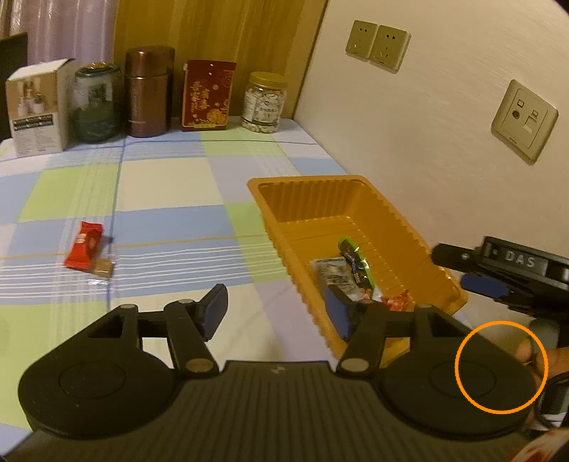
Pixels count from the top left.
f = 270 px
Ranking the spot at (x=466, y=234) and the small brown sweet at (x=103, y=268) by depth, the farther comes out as the spot at (x=466, y=234).
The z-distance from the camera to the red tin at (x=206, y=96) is 50.8 cm.
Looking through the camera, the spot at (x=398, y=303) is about 29.1 cm away.
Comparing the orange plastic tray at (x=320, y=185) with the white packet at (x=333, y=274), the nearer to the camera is the white packet.
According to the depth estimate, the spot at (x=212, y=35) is 48.5 cm from the camera.
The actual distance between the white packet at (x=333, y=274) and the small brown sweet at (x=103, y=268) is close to 27.1 cm.
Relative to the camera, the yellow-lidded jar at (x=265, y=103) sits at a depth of 56.7 cm.
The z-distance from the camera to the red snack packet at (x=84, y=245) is 25.5 cm.
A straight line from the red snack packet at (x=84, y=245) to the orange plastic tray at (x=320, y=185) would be 33.4 cm long.
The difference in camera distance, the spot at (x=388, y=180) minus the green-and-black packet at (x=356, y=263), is 13.7 cm.
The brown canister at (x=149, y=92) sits 44.7 cm from the camera.
